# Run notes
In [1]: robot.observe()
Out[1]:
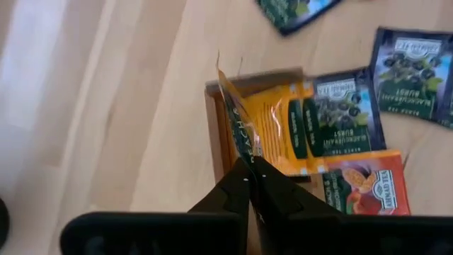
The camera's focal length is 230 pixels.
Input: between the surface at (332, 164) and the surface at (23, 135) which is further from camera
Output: surface at (23, 135)
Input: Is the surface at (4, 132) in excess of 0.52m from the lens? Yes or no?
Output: No
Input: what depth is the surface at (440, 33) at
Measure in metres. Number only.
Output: 0.195
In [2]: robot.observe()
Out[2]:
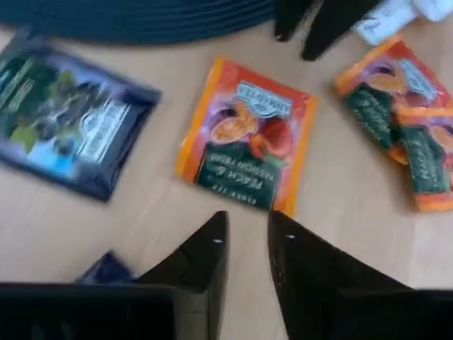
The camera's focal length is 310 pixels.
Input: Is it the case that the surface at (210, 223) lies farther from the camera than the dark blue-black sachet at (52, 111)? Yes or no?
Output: No
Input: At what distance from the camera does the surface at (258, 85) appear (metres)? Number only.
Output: 0.175
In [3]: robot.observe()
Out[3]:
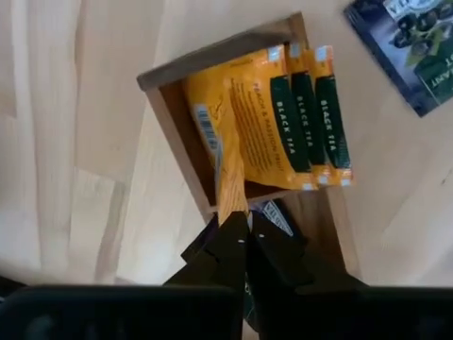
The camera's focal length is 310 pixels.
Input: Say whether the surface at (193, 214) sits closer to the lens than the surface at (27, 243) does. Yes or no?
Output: Yes
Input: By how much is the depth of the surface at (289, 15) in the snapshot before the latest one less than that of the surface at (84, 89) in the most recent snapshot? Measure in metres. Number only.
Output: 0.045
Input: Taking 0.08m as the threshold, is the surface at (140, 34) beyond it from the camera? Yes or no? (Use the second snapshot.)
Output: Yes
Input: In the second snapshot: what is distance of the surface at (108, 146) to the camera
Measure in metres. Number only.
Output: 0.145
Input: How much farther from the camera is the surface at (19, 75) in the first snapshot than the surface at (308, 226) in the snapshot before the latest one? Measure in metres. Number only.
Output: 0.101
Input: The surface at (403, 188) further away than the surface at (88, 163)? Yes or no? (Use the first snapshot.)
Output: No
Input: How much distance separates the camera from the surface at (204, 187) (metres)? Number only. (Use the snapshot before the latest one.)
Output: 0.152
